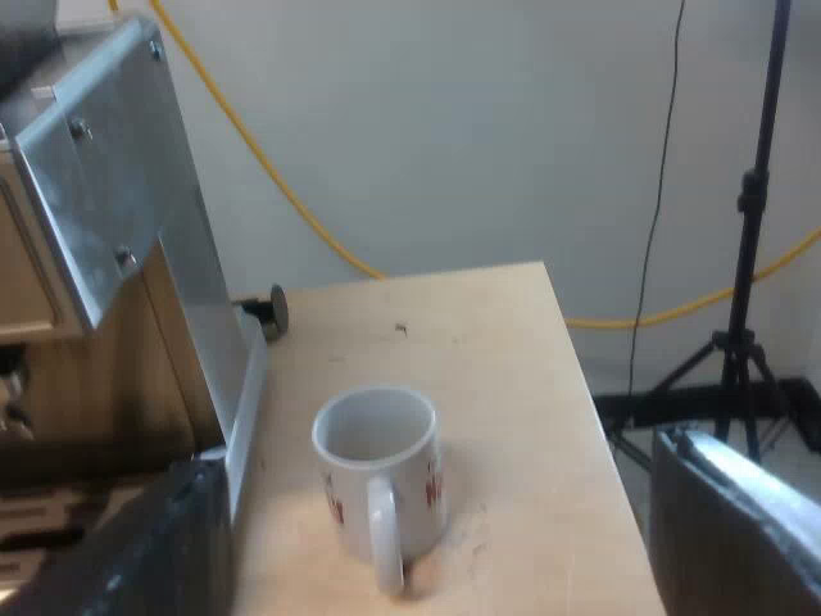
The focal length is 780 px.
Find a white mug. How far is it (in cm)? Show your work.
Location: (375, 435)
Edges: (366, 388), (402, 569)
Span in pixels = sqrt((402 - 366)**2 + (569 - 388)**2) = 185 px
Actual span ~ 12.5 cm
Depth = focal length * actual span / span in pixels = 780 * 12.5 / 185 = 52.7 cm
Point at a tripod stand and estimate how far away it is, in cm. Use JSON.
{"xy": [739, 347], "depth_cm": 130.9}
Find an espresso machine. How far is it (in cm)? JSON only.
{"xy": [135, 368], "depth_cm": 52.8}
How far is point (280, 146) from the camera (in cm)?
133.4
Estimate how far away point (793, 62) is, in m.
1.276
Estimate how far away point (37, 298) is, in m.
0.371
